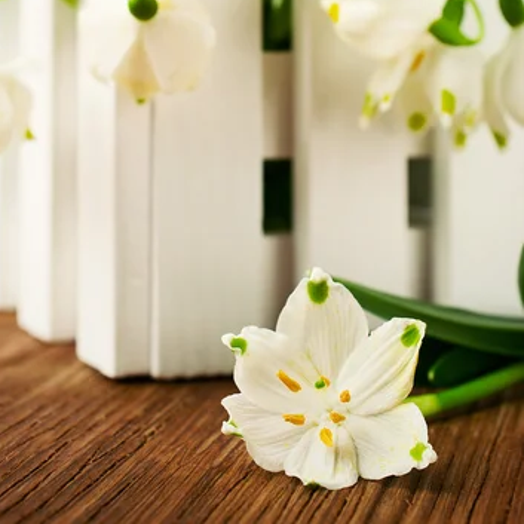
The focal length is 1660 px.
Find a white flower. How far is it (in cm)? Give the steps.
Position in the image: (328, 391)
Endpoints: (256, 327), (404, 474)
Apparent size = √((404 - 256)² + (474 - 327)²) = 209 px
Actual size ≈ 3.8 cm
Depth = focal length × actual size / apparent size = 1660 × 3.8 / 209 = 30.2 cm
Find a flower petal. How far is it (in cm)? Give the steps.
Position in the image: (324, 322)
Endpoints: (309, 275), (334, 380)
Apparent size = √((334 - 309)² + (380 - 275)²) = 108 px
Actual size ≈ 2.0 cm
Depth = focal length × actual size / apparent size = 1660 × 2.0 / 108 = 30.7 cm
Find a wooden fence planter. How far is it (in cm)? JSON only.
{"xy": [49, 169], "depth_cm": 39.6}
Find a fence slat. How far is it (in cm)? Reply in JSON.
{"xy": [112, 208], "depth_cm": 36.4}
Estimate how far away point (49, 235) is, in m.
0.40
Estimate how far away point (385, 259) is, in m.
0.38
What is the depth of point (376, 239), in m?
0.38
